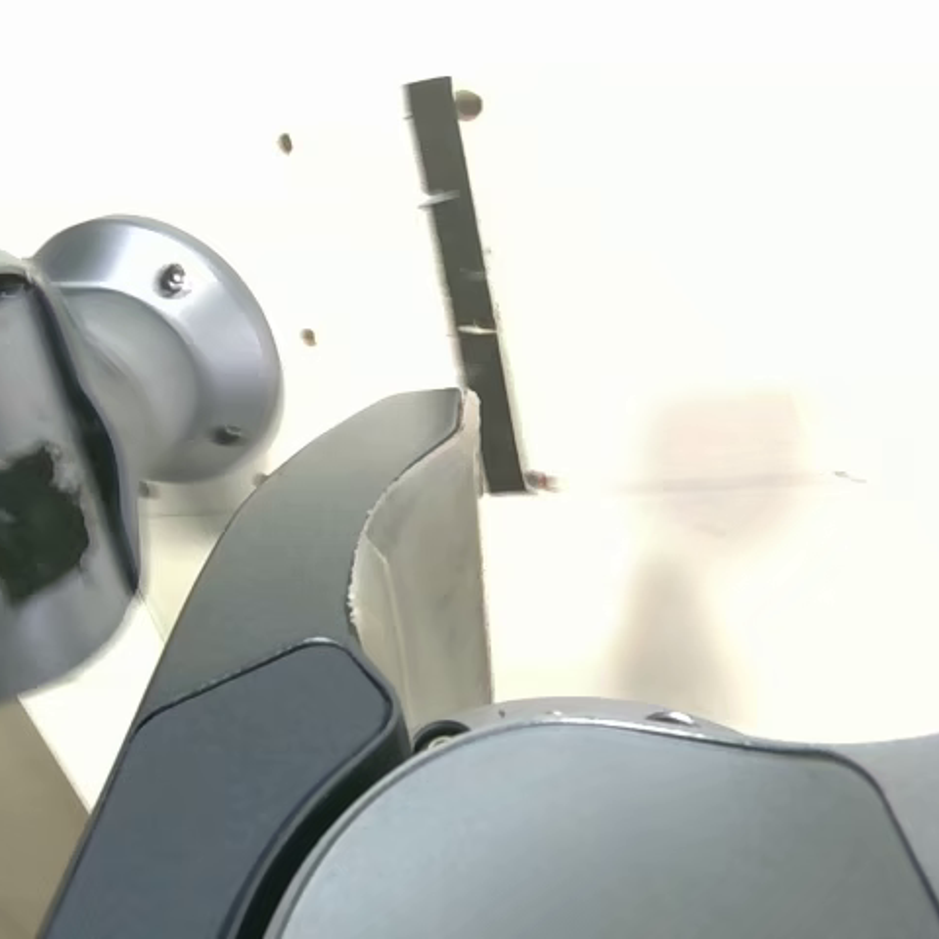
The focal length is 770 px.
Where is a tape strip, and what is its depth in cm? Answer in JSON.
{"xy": [466, 272], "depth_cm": 26.4}
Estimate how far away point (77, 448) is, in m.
0.213
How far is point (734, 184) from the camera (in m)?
0.236
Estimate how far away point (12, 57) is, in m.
0.252
